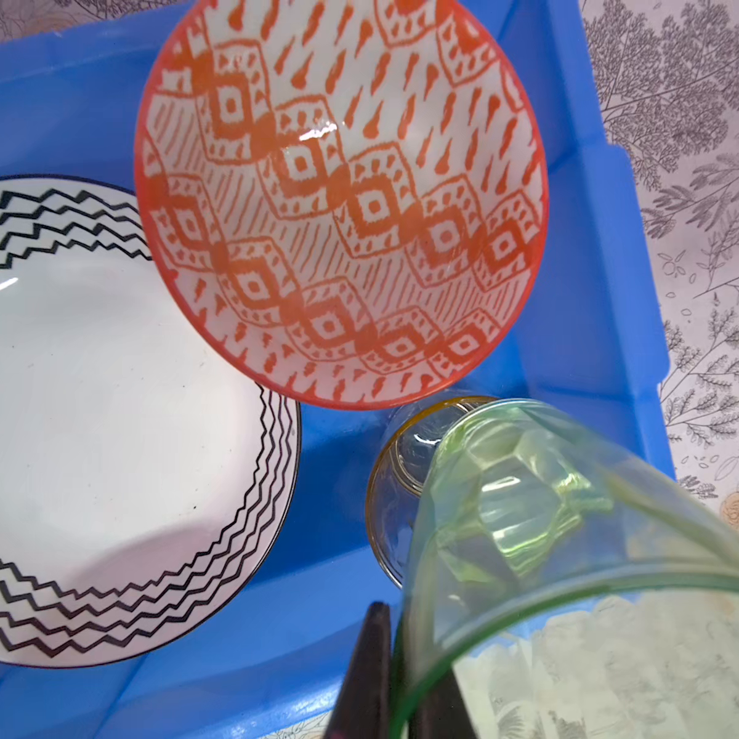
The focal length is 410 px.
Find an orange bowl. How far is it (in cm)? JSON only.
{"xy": [342, 188], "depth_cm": 16.3}
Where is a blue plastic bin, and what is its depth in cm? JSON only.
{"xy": [30, 106], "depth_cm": 14.7}
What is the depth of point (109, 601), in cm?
20.9
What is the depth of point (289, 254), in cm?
15.9
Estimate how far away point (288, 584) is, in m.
0.240
